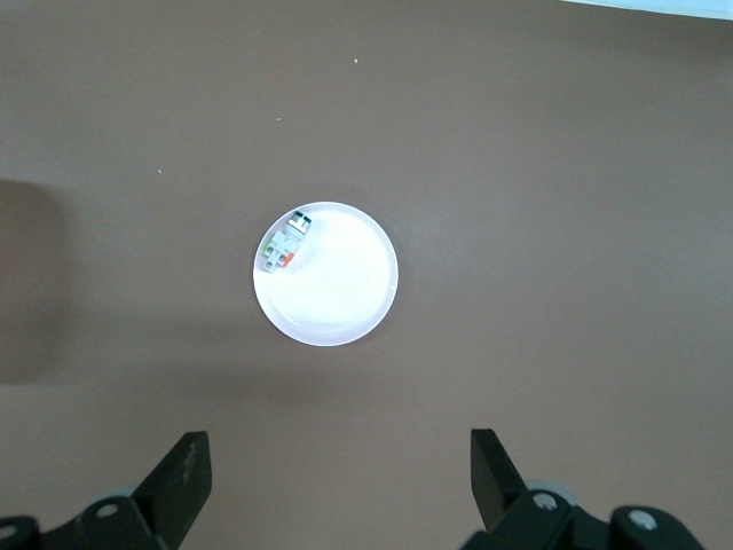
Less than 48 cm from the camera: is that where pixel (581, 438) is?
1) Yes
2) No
2
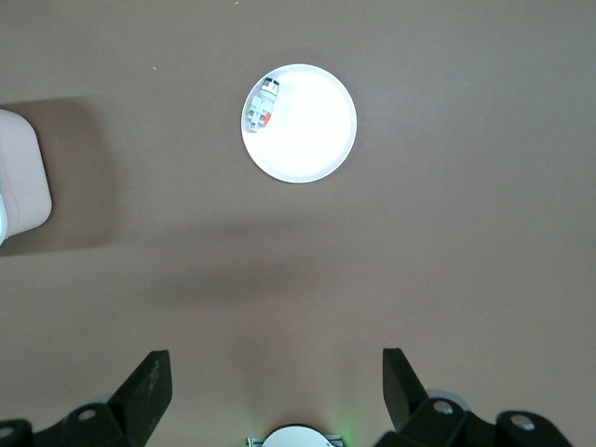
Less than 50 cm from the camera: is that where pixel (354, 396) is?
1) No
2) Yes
1
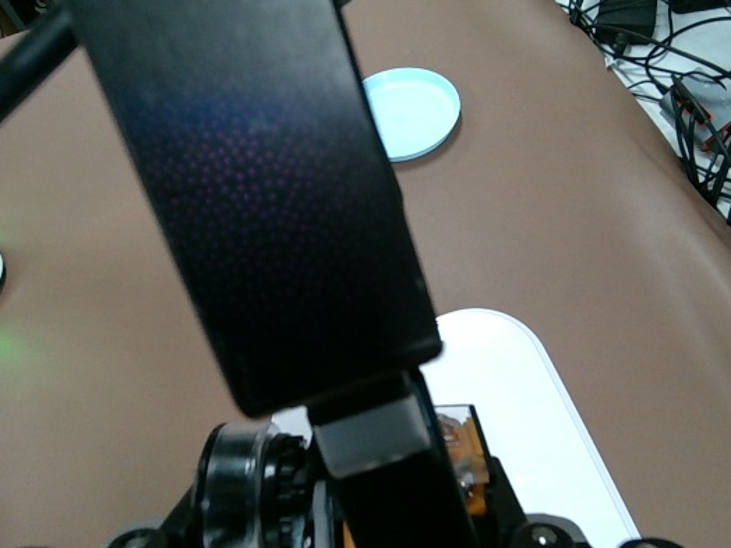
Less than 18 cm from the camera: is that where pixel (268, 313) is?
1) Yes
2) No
1
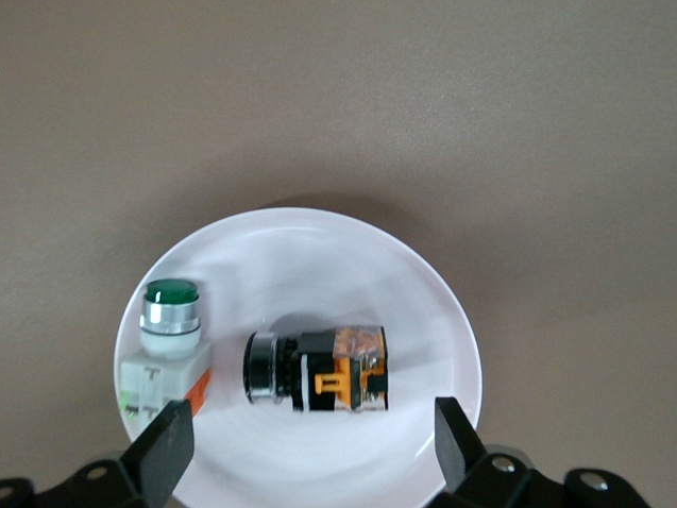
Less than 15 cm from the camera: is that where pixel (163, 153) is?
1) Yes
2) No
2
